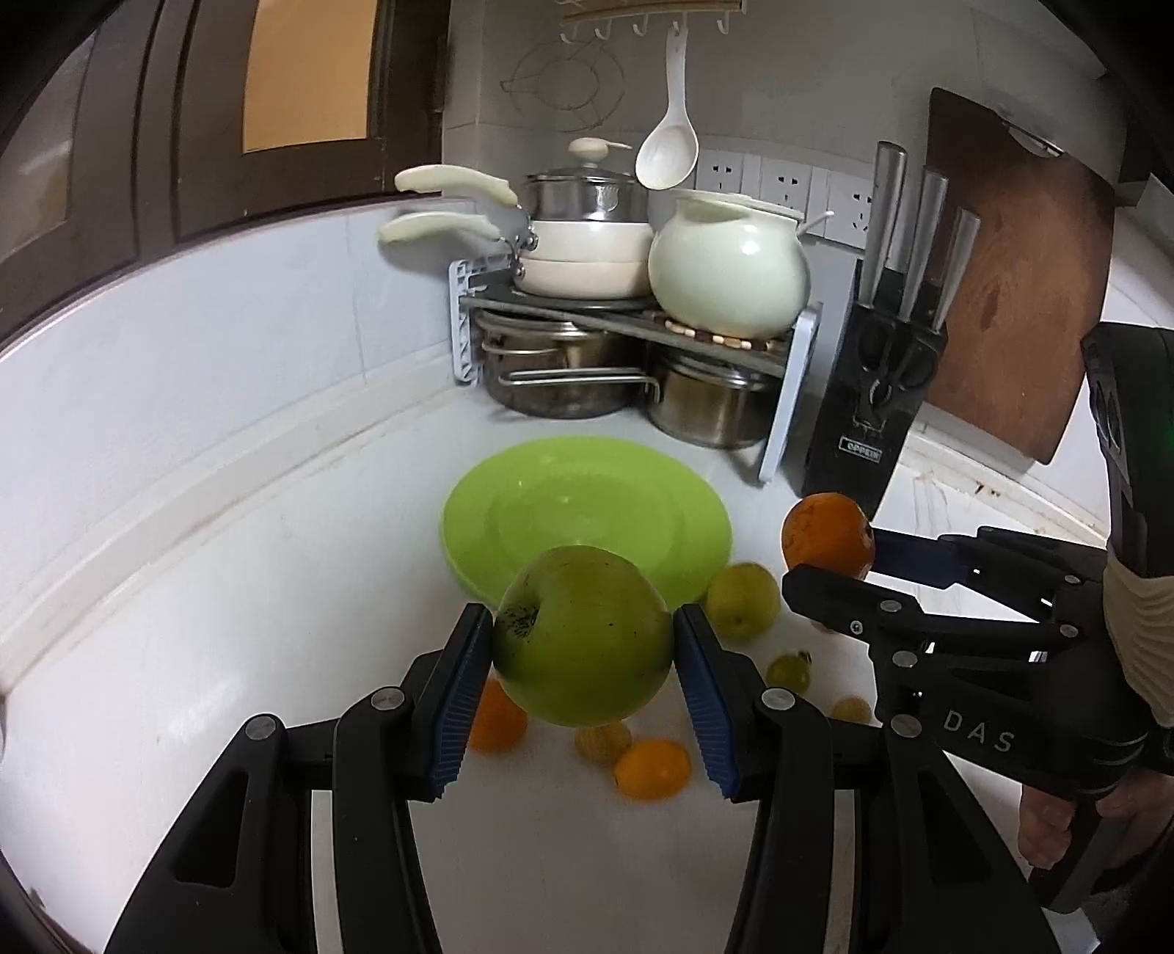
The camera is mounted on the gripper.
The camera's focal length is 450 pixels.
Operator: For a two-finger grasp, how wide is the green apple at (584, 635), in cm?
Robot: 4
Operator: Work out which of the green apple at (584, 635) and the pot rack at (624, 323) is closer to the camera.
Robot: green apple
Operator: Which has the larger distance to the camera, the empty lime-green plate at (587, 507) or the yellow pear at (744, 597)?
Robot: empty lime-green plate
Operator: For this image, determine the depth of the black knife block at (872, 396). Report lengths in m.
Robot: 0.33
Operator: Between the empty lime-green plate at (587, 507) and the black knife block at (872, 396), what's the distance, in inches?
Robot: 11
